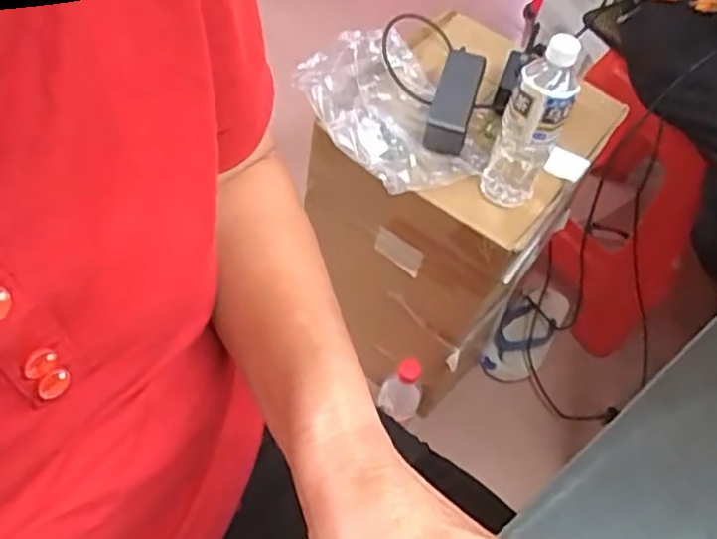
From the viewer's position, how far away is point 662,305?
1.125 meters

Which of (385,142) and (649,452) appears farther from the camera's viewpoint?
(385,142)

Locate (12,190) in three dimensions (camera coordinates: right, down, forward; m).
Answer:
(-0.114, -0.026, 0.229)

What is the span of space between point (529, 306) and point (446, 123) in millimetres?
527

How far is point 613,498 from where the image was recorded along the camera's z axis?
34.1cm

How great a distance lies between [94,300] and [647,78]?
0.842 meters

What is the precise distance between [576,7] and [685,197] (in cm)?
65.2

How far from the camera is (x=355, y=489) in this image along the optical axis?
0.748ft

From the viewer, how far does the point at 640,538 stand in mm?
332

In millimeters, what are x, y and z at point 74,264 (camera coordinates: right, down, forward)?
(-104, -2, 255)

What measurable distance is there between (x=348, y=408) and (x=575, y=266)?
3.284ft

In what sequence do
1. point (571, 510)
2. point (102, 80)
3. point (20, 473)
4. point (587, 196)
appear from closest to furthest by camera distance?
point (102, 80) → point (20, 473) → point (571, 510) → point (587, 196)

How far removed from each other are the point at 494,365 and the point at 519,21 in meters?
1.283

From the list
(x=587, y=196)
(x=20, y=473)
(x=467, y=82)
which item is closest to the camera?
(x=20, y=473)

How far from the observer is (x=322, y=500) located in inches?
9.09

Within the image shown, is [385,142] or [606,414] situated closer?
[385,142]

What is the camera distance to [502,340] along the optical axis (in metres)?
1.225

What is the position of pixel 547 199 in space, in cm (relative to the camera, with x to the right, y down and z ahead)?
(22.5, -8.3, 82.7)

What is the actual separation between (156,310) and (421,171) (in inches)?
22.16

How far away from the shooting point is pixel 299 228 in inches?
14.12

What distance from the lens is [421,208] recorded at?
82.6 cm

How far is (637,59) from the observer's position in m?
0.923

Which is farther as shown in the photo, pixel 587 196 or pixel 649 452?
pixel 587 196
